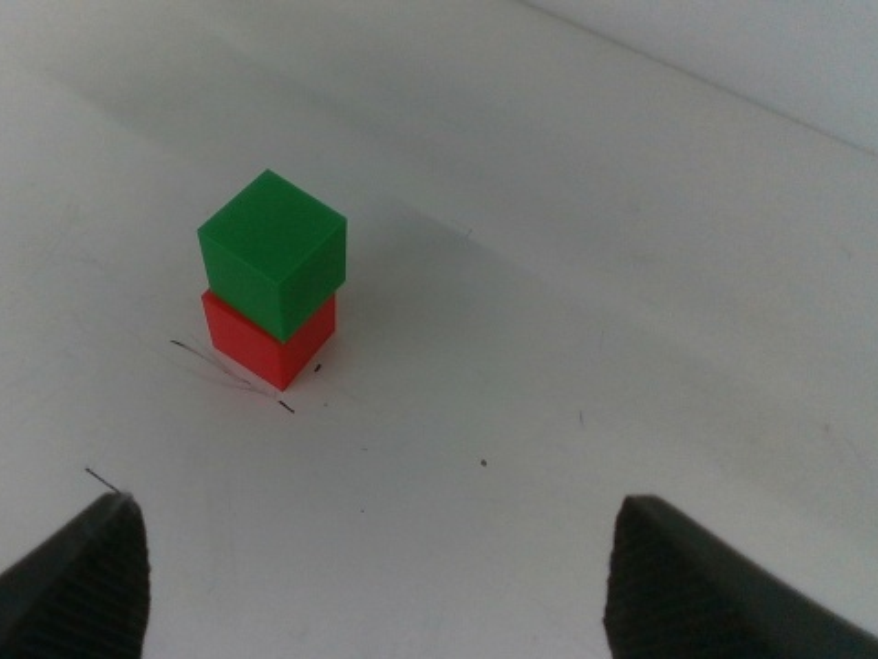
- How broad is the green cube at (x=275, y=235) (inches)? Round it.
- 3 inches.
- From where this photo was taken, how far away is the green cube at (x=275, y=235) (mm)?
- 375 millimetres.
